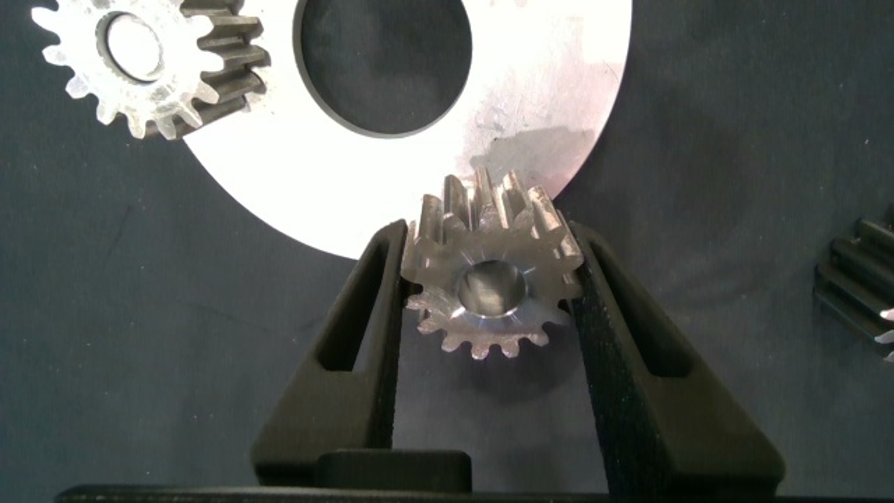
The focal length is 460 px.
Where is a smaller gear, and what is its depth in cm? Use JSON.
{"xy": [492, 280], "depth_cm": 10.8}
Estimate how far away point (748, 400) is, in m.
0.195
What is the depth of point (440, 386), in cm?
19.5
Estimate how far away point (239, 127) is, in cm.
14.0
